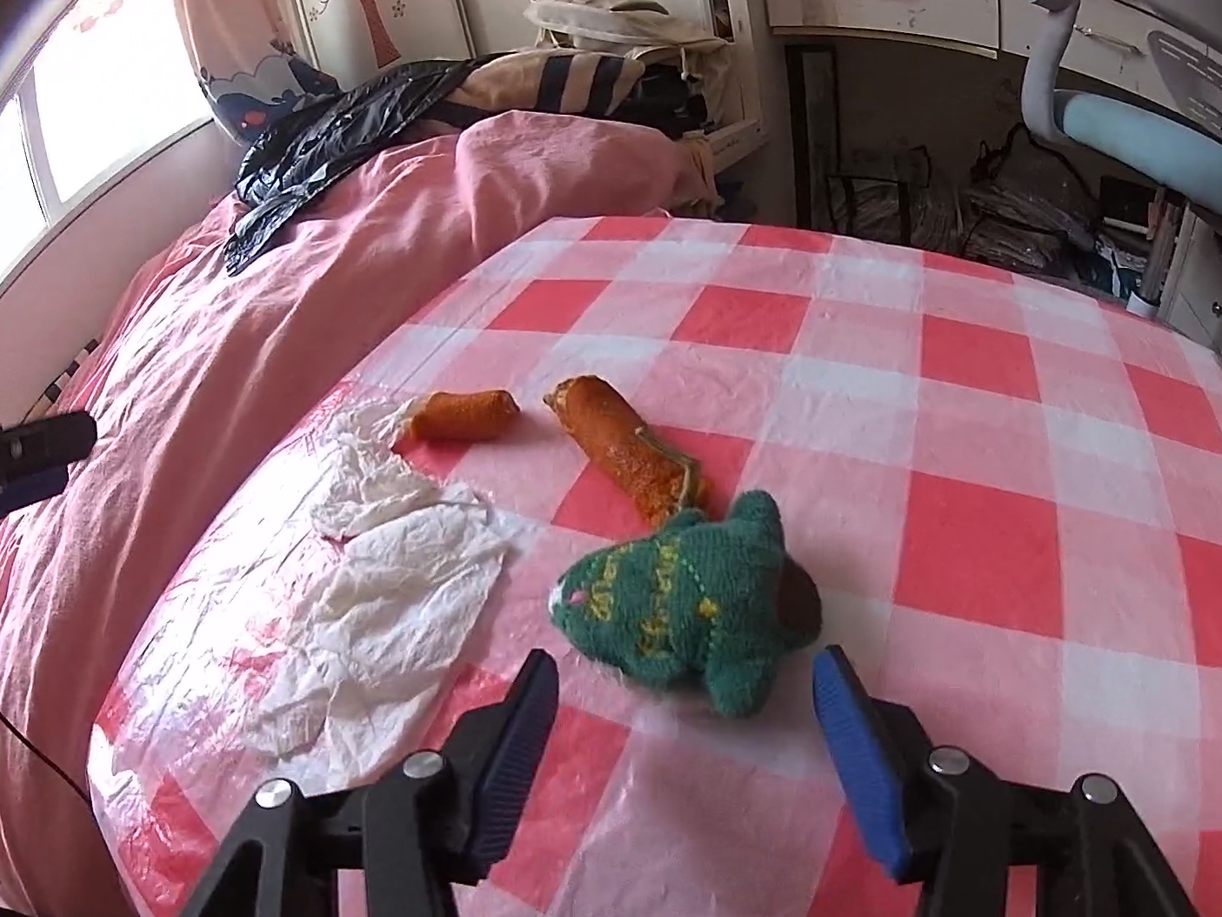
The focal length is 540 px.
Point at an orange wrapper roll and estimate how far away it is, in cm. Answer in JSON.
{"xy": [600, 421], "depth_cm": 17.8}
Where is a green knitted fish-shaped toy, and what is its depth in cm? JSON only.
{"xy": [673, 605], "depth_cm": 12.3}
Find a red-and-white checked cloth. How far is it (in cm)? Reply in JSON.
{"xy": [1021, 488], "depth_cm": 15.8}
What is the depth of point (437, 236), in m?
0.329
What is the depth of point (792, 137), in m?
0.867
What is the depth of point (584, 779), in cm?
12.2
